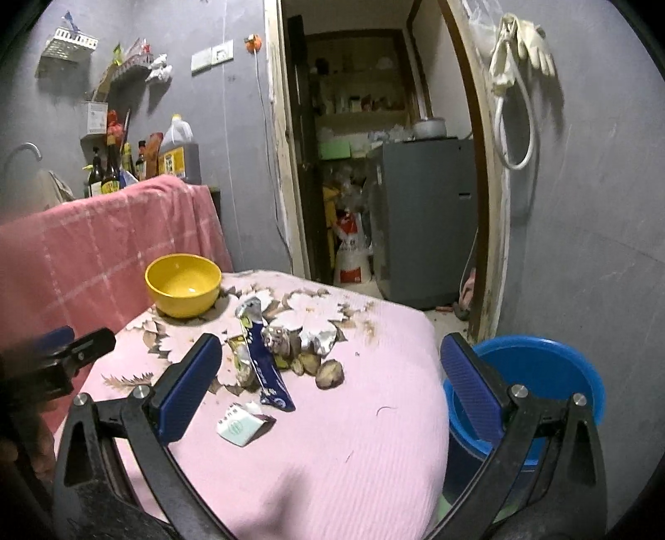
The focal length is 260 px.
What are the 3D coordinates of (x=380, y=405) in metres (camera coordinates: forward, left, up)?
(0.229, -0.053, -0.144)

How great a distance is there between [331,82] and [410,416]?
2202mm

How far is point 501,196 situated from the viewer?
697 mm

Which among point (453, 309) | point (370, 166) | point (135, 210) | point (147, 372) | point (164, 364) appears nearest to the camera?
point (147, 372)

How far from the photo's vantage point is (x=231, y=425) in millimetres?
190

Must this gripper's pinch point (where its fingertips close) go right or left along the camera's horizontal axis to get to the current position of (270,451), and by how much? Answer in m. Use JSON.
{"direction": "left", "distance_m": 0.051}

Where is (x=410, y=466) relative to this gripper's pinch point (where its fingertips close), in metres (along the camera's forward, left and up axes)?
(0.031, -0.070, -0.137)

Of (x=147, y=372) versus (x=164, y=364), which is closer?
(x=147, y=372)

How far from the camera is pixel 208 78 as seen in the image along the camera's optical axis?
0.638m

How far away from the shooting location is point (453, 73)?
0.994 m

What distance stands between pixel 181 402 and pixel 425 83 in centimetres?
210.4

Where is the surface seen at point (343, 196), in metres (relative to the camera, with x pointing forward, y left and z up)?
(1.690, -0.102, 0.459)

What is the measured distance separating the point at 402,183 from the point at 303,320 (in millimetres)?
892

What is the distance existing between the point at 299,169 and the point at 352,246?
935mm

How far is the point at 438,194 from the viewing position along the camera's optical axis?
1.063 meters

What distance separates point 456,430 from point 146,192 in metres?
0.660

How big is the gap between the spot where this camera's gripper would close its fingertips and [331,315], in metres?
0.252

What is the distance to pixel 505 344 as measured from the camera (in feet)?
1.148

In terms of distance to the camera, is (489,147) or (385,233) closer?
(489,147)

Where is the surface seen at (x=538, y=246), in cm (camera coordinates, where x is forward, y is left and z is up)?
(64.2, -70.9, 6.0)

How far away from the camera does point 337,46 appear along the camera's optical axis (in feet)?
5.141

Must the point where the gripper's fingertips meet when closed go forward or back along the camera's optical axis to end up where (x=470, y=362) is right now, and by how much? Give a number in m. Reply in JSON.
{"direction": "back", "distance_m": 0.047}

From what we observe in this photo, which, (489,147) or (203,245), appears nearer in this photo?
(203,245)

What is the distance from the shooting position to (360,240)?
169.9 centimetres

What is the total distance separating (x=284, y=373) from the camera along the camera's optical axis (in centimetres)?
29.2

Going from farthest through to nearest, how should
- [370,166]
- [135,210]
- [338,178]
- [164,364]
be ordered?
[338,178] → [370,166] → [135,210] → [164,364]

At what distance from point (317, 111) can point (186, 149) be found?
4.942 ft
